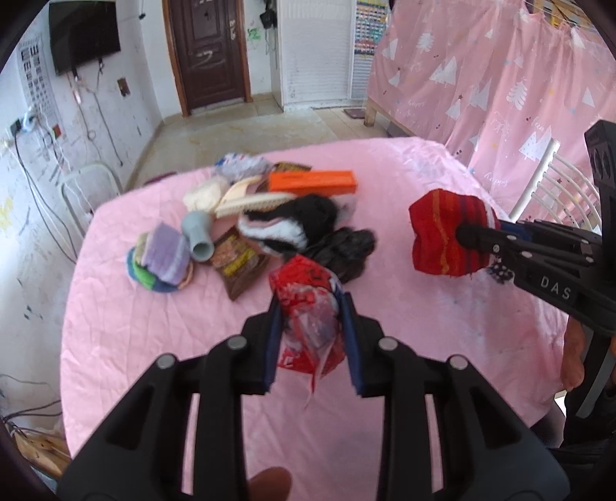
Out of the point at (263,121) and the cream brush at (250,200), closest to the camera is the cream brush at (250,200).
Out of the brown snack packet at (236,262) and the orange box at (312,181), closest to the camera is the brown snack packet.
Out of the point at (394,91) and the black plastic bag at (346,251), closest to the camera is the black plastic bag at (346,251).
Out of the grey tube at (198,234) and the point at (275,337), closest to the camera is the point at (275,337).
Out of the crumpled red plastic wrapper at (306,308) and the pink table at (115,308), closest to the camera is the crumpled red plastic wrapper.
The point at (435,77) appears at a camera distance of 44 inches.
